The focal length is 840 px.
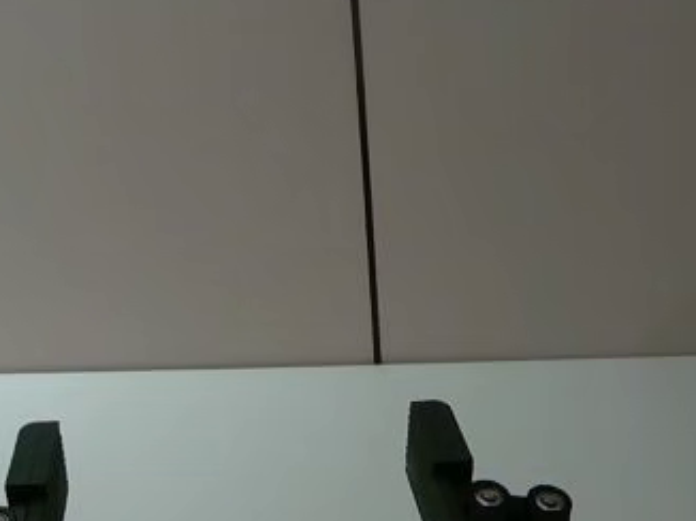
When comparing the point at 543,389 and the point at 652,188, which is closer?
the point at 652,188

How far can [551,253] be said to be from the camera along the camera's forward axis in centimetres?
49.9

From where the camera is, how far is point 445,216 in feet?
1.603

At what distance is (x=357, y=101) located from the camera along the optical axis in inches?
17.95

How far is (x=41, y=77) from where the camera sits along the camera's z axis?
0.445 m

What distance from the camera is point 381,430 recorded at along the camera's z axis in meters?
0.489

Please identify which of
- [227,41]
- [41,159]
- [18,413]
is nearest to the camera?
[227,41]

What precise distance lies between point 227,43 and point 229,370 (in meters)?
0.211

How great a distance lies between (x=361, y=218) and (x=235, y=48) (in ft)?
0.401

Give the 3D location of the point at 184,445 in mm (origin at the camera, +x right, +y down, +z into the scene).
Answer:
(-94, 106, 483)

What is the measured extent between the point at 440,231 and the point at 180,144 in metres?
0.156

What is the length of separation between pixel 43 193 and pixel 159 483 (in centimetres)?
18.0

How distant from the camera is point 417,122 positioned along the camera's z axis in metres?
0.460

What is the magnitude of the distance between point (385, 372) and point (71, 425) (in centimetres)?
19.3

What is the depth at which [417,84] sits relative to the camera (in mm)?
449

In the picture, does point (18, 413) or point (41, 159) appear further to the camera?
point (18, 413)

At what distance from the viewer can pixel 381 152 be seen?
46.9 centimetres

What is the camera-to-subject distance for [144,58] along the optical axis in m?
0.440

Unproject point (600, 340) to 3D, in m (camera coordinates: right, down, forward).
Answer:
(0.147, 0.046, 0.528)

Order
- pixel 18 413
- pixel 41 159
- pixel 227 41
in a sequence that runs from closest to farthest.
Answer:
pixel 227 41
pixel 41 159
pixel 18 413

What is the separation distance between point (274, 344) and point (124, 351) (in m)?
0.097

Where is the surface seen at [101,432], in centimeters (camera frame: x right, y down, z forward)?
(-14.6, 10.2, 49.3)
